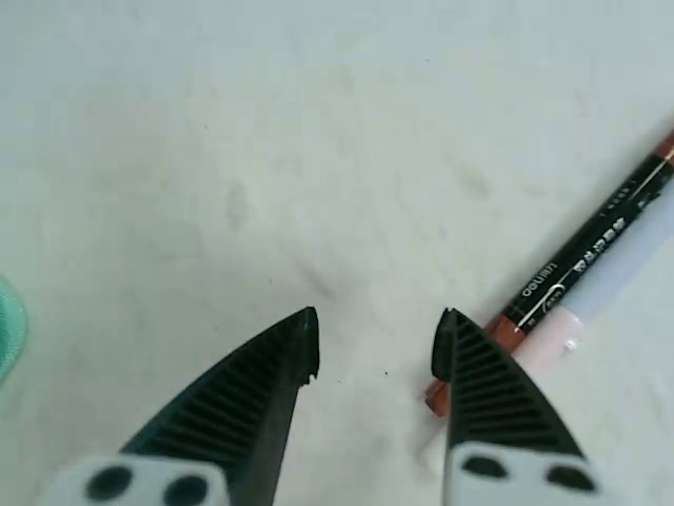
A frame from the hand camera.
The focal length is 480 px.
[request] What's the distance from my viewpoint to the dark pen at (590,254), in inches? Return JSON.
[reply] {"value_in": 6.4}
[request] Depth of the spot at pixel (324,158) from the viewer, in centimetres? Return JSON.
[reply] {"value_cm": 19.0}
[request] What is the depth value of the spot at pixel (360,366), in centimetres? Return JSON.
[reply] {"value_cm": 18.2}
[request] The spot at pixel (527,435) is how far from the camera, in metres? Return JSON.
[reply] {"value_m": 0.084}
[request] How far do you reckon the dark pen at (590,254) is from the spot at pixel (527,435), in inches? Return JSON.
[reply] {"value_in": 4.0}
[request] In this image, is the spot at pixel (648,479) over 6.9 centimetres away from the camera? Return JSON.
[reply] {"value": true}
